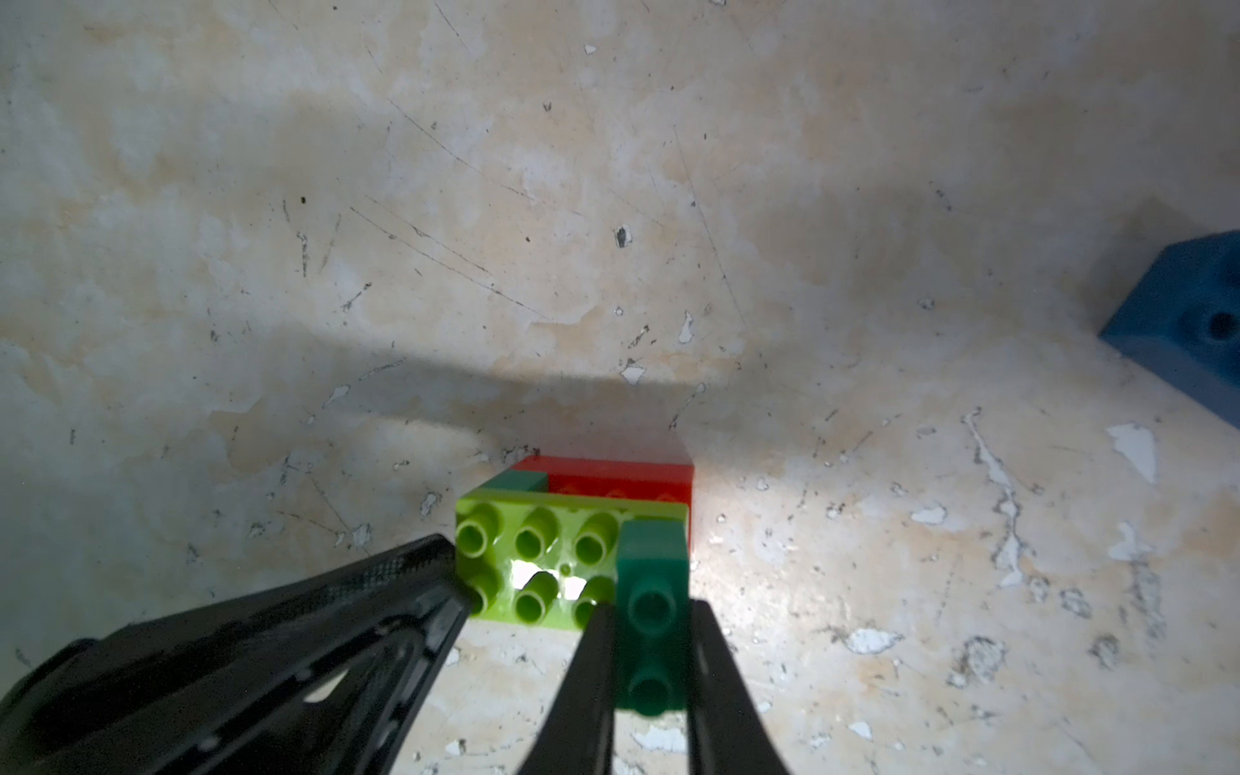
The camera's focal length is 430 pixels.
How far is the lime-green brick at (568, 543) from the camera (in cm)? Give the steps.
True size: about 3.3 cm
Edges: (562, 628), (573, 495)
Apparent size = sqrt((573 - 562)^2 + (628 - 495)^2) = 133 px
Depth = focal length * true size / apparent size = 430 * 3.3 / 133 = 10.7 cm
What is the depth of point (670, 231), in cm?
15.1
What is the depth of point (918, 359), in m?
0.142
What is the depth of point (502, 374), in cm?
16.3
